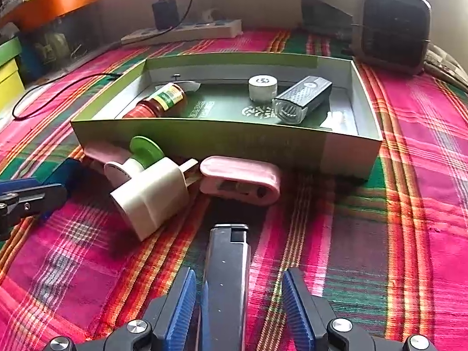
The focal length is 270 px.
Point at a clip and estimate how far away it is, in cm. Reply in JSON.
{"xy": [240, 180], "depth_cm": 14.8}
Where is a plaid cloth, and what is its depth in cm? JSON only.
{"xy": [455, 221], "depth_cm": 14.0}
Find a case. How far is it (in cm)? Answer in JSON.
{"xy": [303, 99], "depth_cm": 19.8}
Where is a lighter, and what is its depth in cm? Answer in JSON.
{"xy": [225, 299], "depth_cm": 11.6}
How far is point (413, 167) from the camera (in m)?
0.176
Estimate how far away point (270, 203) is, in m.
0.158
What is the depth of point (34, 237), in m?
0.158
